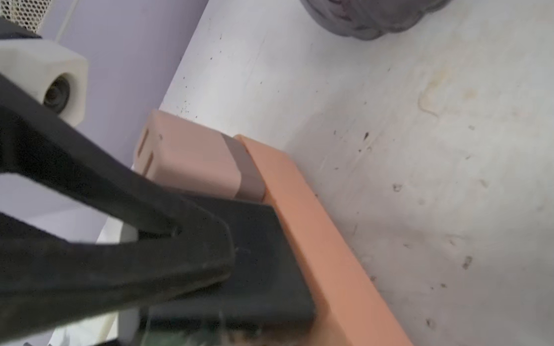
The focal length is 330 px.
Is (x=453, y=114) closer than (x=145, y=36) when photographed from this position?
Yes

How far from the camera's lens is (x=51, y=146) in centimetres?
7.2

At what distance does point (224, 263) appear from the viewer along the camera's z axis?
8.2 cm

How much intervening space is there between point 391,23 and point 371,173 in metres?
0.06

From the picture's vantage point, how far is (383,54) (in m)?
0.17

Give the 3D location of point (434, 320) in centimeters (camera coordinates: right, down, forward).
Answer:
(5.0, 4.5, 11.1)

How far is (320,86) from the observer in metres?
0.20

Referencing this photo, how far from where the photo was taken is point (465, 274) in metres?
0.11

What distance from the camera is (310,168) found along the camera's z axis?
0.579 feet

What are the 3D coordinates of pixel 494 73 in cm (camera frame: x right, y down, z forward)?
(7.7, -3.3, 13.1)

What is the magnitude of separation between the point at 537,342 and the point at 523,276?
0.053 feet

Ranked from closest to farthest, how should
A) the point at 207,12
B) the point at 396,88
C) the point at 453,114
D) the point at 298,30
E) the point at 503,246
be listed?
the point at 503,246 < the point at 453,114 < the point at 396,88 < the point at 298,30 < the point at 207,12

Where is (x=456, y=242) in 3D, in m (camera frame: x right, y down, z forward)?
(0.059, 0.022, 0.116)

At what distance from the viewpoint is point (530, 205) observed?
0.350 feet

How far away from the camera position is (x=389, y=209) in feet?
0.45

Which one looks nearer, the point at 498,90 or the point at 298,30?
the point at 498,90

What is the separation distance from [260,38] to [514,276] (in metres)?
0.23

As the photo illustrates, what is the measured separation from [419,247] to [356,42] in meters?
0.11

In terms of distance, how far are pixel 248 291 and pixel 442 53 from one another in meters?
0.12

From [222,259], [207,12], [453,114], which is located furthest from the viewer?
[207,12]

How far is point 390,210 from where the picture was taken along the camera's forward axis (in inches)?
5.38

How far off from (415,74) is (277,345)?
0.12m

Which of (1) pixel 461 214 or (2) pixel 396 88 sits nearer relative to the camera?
(1) pixel 461 214
